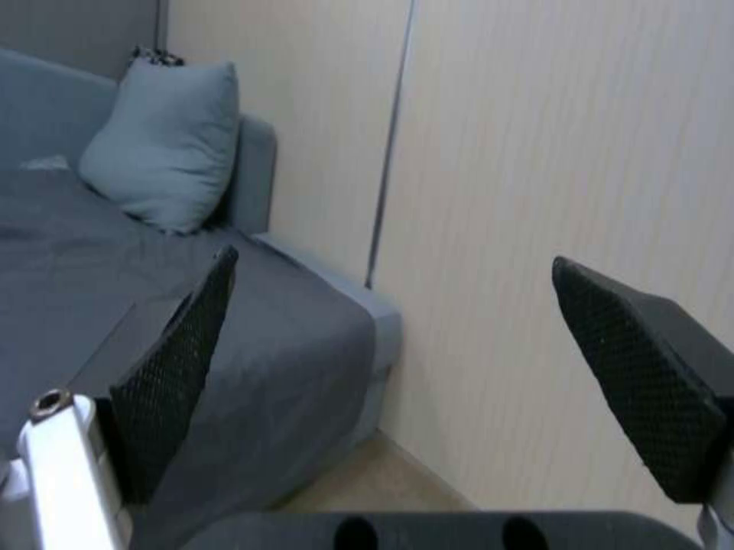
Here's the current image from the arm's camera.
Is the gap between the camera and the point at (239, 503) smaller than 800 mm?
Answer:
Yes.
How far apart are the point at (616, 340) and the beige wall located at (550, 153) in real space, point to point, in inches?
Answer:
29.7
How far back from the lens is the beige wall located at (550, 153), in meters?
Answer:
0.755
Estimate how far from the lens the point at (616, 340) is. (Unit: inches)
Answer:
3.7
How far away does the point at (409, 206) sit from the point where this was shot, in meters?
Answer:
0.946
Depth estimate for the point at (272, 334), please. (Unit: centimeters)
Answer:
65.3
